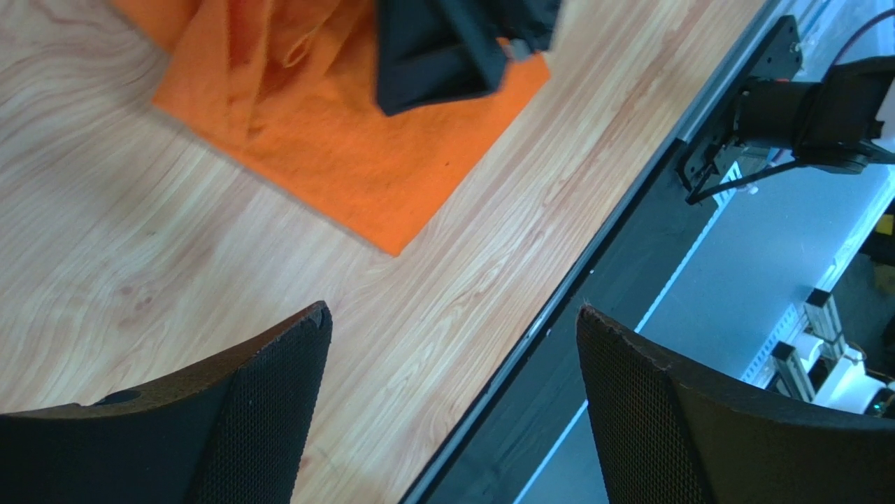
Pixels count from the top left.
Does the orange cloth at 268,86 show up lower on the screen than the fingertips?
No.
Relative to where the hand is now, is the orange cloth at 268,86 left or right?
Confirmed: left.
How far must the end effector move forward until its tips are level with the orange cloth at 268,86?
It's 5.5 inches.
